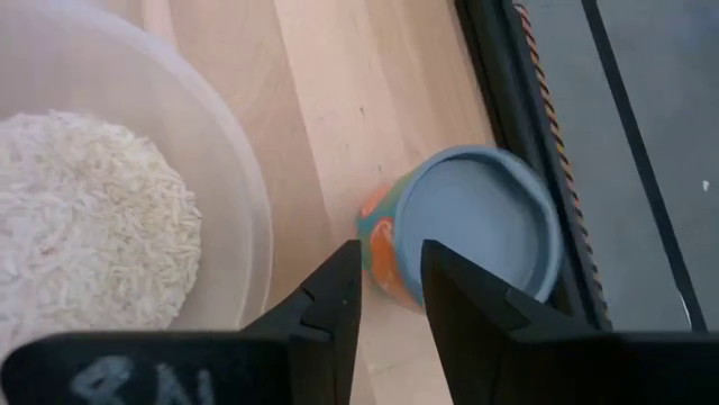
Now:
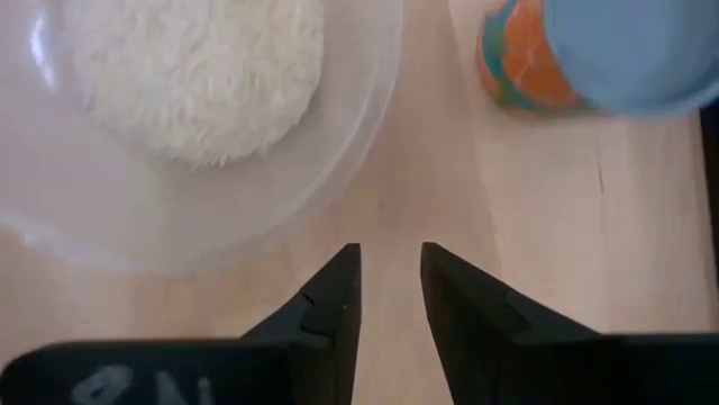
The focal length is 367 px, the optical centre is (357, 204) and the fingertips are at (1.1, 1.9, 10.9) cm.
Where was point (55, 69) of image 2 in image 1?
out of view
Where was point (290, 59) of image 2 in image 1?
[164, 263]
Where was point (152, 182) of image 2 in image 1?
out of view
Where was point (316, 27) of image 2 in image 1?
[193, 230]
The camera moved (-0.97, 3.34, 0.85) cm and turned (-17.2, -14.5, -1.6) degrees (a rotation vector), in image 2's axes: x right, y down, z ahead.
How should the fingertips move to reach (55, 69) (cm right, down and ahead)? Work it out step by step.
In image 1: out of view, so can't triangulate
Estimated depth ≈ 14.4 cm
Right of the camera ≈ -12.0 cm
Down from the camera ≈ -5.4 cm
Offset = (right, down, depth) - fingertips = (-12.0, -5.4, 14.4) - (1.1, 1.9, 10.9) = (-13.1, -7.3, 3.5) cm
Between the fingers? no
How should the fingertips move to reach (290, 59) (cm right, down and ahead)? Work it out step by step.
In image 1: (164, 263)
Lens distortion: small
Without the rotation = (164, 263) rotated by (17.2, 14.5, 1.6) degrees = (271, 147)
Parallax in y = 147 - 59 = 88 px
Pixels from centre = 147 - 204 = -57 px
Depth = (focal length · move down - pixels from centre · move ahead) / parallax = (367 · 3.34 - (-57) · 0.85) / 88 = (1225.78 - (-48.45)) / 88 = 1274.23 / 88 = 14.5 cm
Right of the camera = (x - centre x) · depth / focal length = (290 - 357) · 14.5 / 367 = -2.6 cm
Down from the camera = (y - centre y) · depth / focal length = (59 - 204) · 14.5 / 367 = -5.7 cm
Offset = (right, down, depth) - fingertips = (-2.6, -5.7, 14.5) - (1.1, 1.9, 10.9) = (-3.7, -7.6, 3.6) cm
Between the fingers? no
